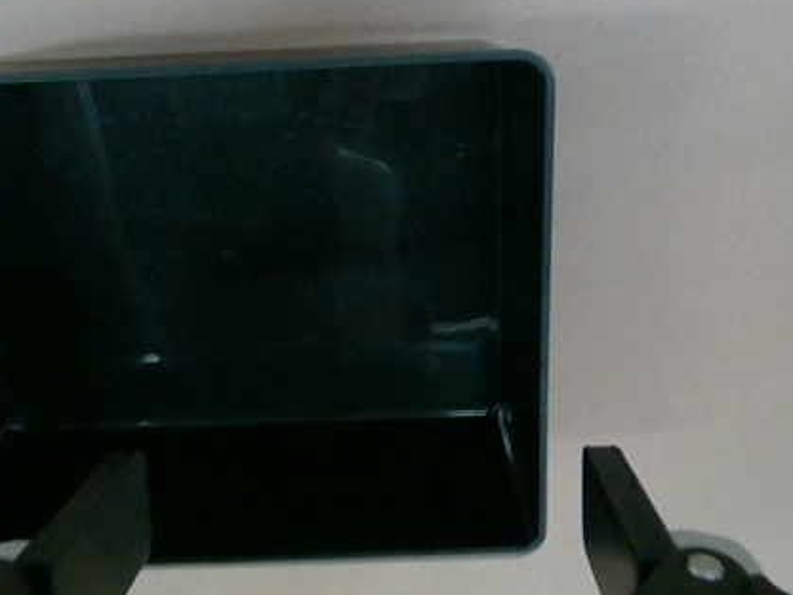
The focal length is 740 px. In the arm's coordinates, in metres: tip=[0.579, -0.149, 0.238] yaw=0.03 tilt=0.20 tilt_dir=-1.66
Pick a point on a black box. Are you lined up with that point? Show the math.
Black box: pixel (183, 306)
Where the gripper would land: (400, 167)
Offset right in the image ≈ -0.122 m
Offset up in the image ≈ -0.081 m
Image right, in the arm's axes = (cos(yaw), sin(yaw)) = (cos(0.03), sin(0.03)) = (1.000, 0.030)
Image up, in the arm's axes = (-sin(yaw), cos(yaw)) = (-0.030, 1.000)
Move = offset right * image right + offset up * image up = -0.122 * (1.000, 0.030) + (-0.081) * (-0.030, 1.000) = (-0.120, -0.085) m
Target = tip + move = (0.579, -0.149) + (-0.120, -0.085) = (0.459, -0.234) m
Distance to move = sqrt((-0.120)^2 + (-0.085)^2) = 0.147 m
Lined up (within 0.02 m)? 0.147 >= 0.02, so no
